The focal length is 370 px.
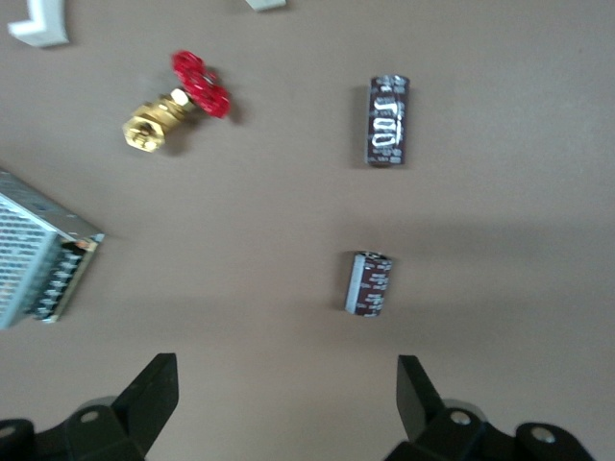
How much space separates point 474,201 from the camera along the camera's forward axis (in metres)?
0.30

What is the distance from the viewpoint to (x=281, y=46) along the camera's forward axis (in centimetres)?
28.6

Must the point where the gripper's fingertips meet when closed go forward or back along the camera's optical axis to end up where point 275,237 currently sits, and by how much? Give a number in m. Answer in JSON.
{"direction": "forward", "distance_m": 0.146}

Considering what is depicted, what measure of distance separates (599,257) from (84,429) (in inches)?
14.24

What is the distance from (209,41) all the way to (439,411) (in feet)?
0.96

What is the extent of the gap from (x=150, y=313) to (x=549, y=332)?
0.34 m

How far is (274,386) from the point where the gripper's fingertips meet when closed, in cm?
18.5

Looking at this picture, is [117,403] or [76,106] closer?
[117,403]

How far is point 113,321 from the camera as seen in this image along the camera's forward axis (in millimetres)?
328

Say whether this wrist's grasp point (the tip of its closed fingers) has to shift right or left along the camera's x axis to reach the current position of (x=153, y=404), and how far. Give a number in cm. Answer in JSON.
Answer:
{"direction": "left", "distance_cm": 4.5}

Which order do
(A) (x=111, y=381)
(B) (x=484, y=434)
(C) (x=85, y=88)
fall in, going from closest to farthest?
(B) (x=484, y=434), (C) (x=85, y=88), (A) (x=111, y=381)

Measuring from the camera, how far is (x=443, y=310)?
315 mm

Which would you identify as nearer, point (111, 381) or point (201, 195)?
point (201, 195)

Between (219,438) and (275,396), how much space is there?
69mm

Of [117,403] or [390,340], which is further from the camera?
[390,340]

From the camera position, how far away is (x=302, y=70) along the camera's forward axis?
289mm

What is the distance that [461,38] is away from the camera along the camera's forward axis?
280mm

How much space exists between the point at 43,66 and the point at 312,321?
0.989 ft

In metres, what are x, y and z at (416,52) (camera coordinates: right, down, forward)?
(0.081, -0.140, 0.283)

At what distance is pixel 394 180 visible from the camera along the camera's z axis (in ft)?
0.98

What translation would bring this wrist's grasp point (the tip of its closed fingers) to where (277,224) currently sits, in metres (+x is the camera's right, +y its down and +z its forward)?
(-0.017, -0.071, 0.144)

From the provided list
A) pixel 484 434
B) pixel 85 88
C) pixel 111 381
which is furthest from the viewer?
pixel 111 381

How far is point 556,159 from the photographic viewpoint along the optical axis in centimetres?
29.1

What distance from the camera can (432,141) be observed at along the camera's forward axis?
11.55 inches

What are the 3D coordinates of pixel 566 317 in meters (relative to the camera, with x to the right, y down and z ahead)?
(0.216, 0.070, 0.311)

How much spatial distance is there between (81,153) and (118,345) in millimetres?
170

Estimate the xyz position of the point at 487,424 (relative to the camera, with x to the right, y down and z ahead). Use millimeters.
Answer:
(50, 54, 104)
